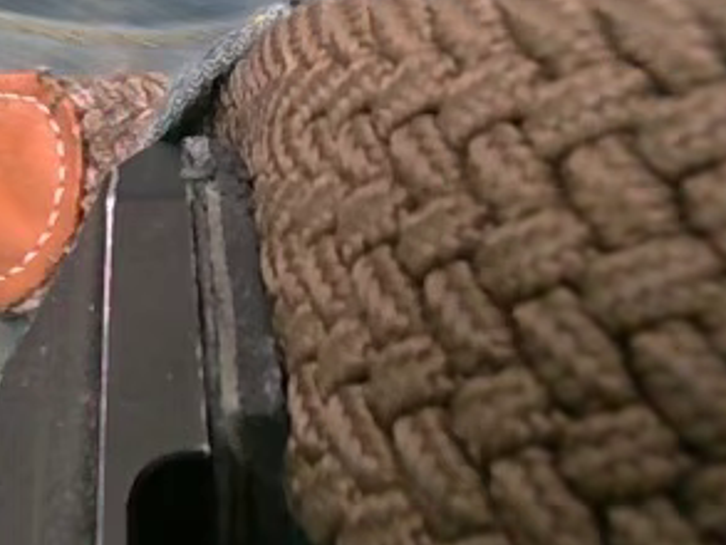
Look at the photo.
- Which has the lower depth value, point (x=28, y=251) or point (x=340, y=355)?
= point (x=340, y=355)
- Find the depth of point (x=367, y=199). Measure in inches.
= 2.5
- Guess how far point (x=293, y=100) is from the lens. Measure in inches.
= 2.8
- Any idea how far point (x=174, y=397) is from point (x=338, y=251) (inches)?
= 0.6
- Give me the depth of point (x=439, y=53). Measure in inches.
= 2.5
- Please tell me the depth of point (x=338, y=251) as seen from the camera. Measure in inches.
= 2.6
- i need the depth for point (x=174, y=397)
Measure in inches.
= 2.4
